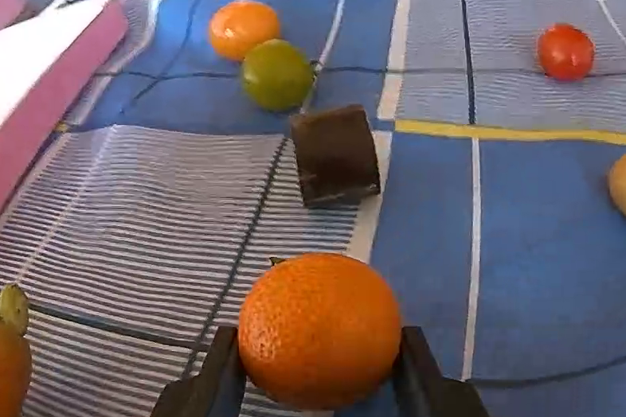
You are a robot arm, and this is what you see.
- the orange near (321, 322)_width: 3.7 centimeters
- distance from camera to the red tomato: 19.8 centimeters
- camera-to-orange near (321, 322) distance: 10.1 centimeters
